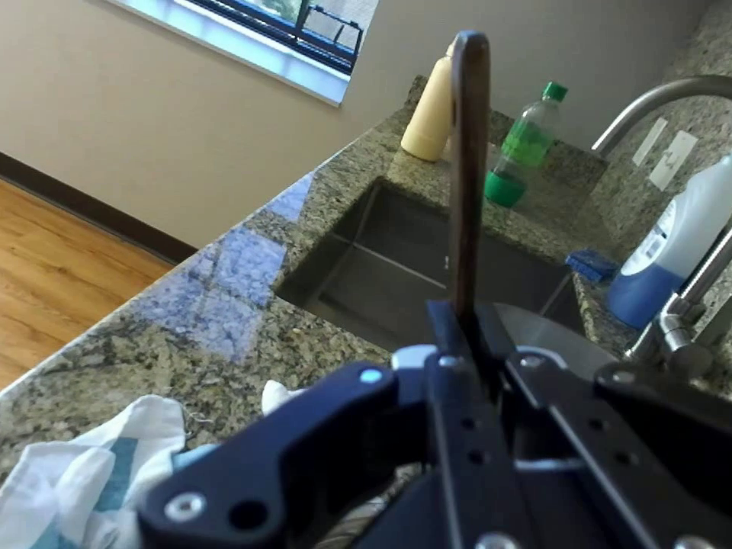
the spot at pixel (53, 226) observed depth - 84.0 inches
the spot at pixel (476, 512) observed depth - 3.0 inches
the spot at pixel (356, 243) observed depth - 45.1 inches
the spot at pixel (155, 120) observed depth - 78.6 inches
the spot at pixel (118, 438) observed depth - 12.0 inches
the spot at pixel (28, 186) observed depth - 88.6 inches
